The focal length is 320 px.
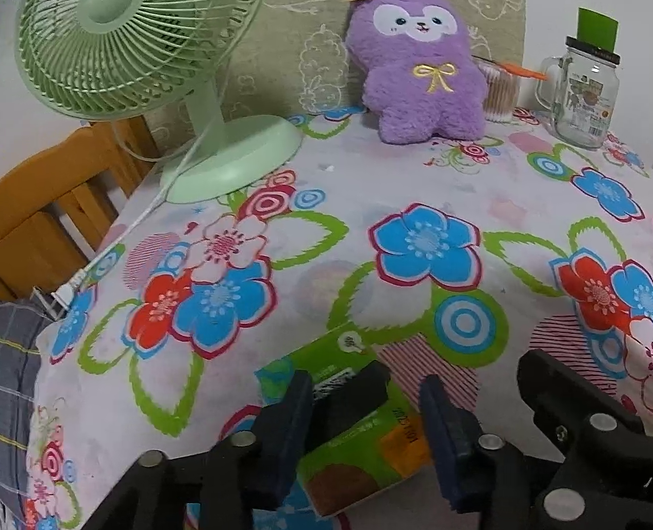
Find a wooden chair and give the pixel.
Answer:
(25, 227)

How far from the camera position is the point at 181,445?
0.13 m

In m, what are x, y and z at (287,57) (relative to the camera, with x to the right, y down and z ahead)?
(-0.058, -0.273, 0.351)

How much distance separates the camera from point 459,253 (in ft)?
0.62

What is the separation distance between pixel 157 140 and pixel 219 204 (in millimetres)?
261

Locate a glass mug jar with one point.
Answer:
(586,87)

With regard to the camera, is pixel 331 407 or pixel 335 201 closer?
pixel 331 407

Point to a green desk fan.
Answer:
(128,26)

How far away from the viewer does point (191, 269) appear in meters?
0.22

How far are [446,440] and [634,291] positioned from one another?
0.656 feet

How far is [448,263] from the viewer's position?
0.18 metres

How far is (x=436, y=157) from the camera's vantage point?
27.5 cm

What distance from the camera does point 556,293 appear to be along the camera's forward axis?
155 mm

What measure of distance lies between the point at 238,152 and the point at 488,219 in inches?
9.43

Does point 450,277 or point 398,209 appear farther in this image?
point 398,209

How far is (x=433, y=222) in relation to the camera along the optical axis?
21.4 centimetres

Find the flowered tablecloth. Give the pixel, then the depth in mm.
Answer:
(421,181), 251 mm

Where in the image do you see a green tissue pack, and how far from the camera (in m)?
[354, 433], 0.105 m

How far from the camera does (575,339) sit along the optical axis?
133 millimetres

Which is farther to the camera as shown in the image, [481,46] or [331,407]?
[481,46]

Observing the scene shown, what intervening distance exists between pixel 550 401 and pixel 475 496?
3.4 centimetres

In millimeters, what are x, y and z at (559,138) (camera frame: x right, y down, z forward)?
(282, -170, 295)
